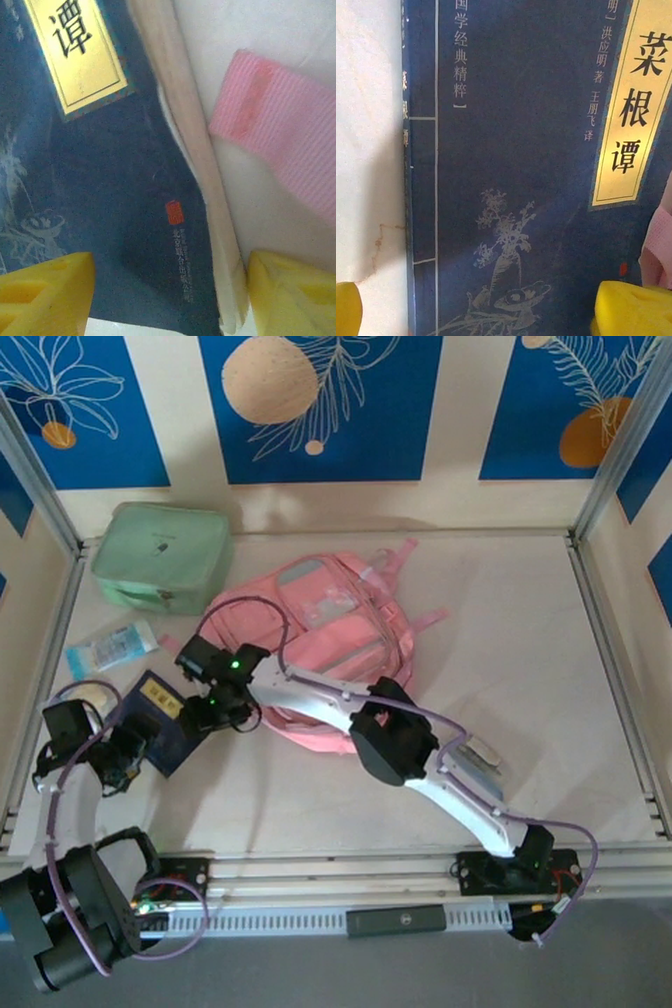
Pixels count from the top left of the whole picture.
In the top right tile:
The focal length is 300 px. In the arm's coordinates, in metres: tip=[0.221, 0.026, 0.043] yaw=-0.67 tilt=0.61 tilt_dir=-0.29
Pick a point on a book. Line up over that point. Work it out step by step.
Book: pixel (534, 194)
Spot straight below the gripper: (450, 272)
Error right in the picture ≈ 0.037 m
Error up in the picture ≈ 0.024 m
Picture right, in the arm's axes = (cos(yaw), sin(yaw)) = (cos(-0.67), sin(-0.67)) = (0.784, -0.621)
Picture up, in the arm's axes = (-sin(yaw), cos(yaw)) = (0.621, 0.784)
Move = error right * picture right + error up * picture up = 0.037 * (0.784, -0.621) + 0.024 * (0.621, 0.784) = (0.044, -0.004) m
Target = tip + move = (0.221, 0.026) + (0.044, -0.004) = (0.265, 0.022) m
Distance to move = sqrt(0.044^2 + (-0.004)^2) = 0.044 m
Lined up before moving (within 0.02 m)? 0.044 >= 0.02, so no
